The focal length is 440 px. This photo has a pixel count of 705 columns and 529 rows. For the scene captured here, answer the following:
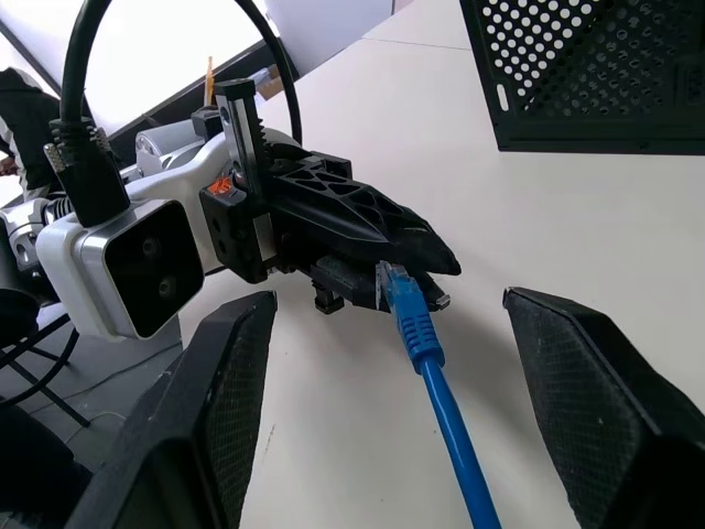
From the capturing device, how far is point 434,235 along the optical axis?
5.63 inches

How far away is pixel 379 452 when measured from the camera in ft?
0.628

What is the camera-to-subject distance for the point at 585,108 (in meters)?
0.254

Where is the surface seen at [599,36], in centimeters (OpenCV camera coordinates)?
(13.1, -11.8, 22.3)

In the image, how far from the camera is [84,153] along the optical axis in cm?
14.1

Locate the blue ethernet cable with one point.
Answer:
(445, 409)

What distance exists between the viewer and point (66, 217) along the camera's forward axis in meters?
0.155

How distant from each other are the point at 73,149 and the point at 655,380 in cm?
16.3

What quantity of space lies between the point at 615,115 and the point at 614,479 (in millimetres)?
246

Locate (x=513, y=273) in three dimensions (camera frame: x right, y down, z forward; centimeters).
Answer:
(8.8, 0.5, 22.8)

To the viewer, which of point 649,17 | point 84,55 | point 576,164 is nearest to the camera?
point 84,55

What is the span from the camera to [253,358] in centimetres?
8.4

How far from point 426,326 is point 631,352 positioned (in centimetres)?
5.5

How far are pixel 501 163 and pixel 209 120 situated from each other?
0.650ft

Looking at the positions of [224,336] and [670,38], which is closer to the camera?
[224,336]

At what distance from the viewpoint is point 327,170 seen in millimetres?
187

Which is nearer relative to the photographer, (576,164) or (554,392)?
(554,392)

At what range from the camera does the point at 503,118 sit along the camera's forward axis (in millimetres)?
290
